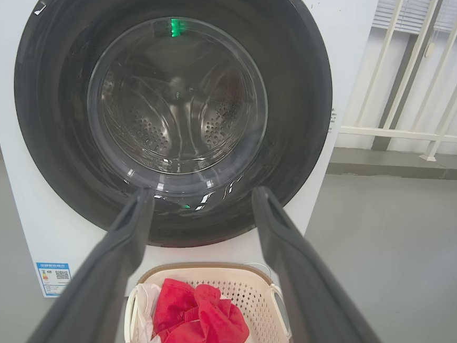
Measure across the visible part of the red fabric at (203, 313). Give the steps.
Real size ≈ 17.6 cm
Edge pixels: (154, 313), (240, 313)
Size in the image = 240 - 154 = 86 px
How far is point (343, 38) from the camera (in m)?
0.419
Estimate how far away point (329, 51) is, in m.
0.426
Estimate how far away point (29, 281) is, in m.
0.662
